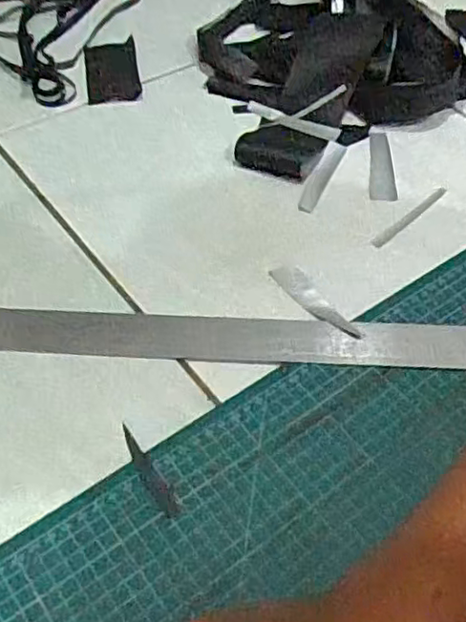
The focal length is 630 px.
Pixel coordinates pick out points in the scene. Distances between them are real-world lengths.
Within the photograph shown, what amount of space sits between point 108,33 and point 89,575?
59.7 cm

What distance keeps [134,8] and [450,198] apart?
435 millimetres

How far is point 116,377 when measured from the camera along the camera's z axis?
432 mm

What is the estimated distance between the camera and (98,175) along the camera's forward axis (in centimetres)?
56.1

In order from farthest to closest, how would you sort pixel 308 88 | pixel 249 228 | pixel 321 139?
pixel 308 88 → pixel 321 139 → pixel 249 228

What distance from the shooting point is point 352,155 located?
0.580m

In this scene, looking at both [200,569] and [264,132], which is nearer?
[200,569]

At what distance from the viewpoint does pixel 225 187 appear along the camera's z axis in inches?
22.17

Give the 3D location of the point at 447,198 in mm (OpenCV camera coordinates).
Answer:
(189, -99, 548)

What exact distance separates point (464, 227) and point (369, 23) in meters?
0.277

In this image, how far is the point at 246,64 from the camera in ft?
2.229

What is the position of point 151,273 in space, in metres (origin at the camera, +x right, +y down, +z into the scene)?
(-0.062, -0.029, 0.490)

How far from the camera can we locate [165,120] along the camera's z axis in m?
0.612

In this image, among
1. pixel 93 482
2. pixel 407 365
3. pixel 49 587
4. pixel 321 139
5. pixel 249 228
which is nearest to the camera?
pixel 49 587

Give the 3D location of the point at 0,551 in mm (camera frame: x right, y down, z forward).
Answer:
(-130, 135, 354)

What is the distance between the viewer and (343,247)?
1.672ft

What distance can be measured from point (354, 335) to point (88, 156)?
0.293 metres

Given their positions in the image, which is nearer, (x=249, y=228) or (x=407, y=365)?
(x=407, y=365)

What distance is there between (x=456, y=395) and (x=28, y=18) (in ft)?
2.007

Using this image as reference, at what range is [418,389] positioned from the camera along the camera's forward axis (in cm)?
42.0

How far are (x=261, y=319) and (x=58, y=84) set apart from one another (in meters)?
0.348

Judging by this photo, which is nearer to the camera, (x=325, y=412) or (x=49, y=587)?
(x=49, y=587)

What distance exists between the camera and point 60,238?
0.519m
